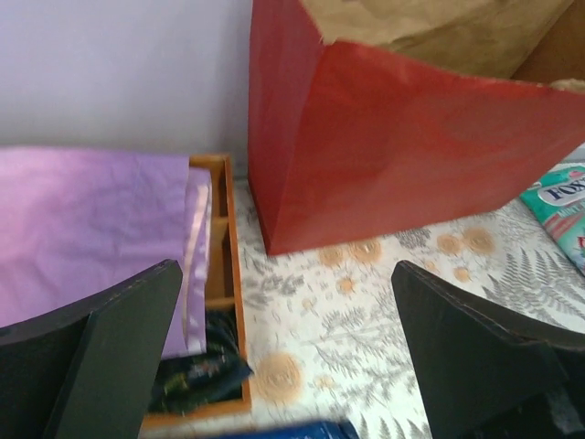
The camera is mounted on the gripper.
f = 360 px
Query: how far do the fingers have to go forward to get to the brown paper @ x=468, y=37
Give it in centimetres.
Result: roughly 27.4 cm
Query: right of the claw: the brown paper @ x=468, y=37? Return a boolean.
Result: true
